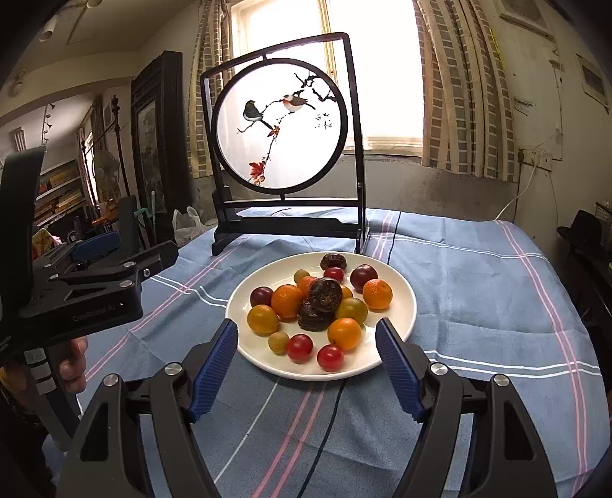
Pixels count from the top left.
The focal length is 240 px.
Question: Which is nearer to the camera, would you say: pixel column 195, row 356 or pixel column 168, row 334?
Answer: Pretty sure it's pixel column 195, row 356.

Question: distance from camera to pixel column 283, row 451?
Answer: Roughly 6.5 inches.

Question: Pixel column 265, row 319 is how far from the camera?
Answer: The camera is 11.1 inches from pixel column 265, row 319.

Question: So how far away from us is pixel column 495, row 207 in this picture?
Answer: Around 32.3 inches.

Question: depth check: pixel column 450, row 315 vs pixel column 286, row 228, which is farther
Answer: I think pixel column 286, row 228.

